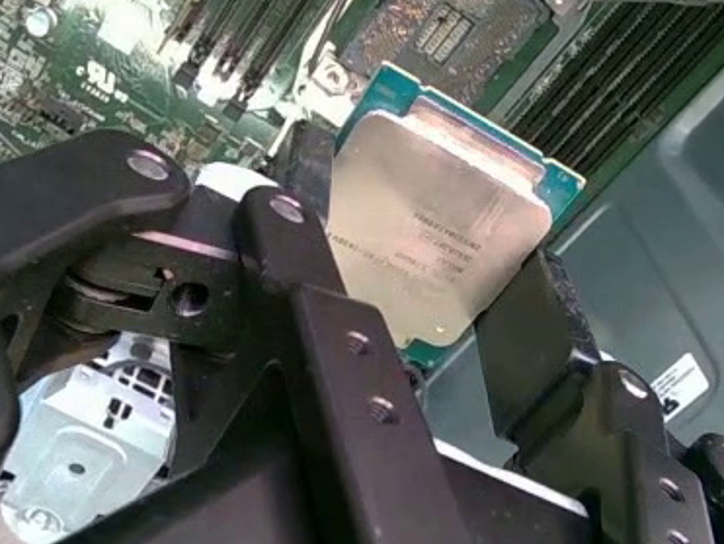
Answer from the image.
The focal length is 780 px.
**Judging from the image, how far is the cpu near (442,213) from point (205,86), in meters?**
Roughly 0.168 m.

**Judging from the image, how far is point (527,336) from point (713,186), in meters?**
Roughly 0.155 m.

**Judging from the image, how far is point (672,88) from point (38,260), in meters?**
Roughly 0.261 m.

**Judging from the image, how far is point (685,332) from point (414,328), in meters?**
Roughly 0.114 m.

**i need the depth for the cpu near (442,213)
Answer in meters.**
Roughly 0.144 m.

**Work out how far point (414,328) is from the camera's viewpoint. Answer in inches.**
Roughly 6.2 in.

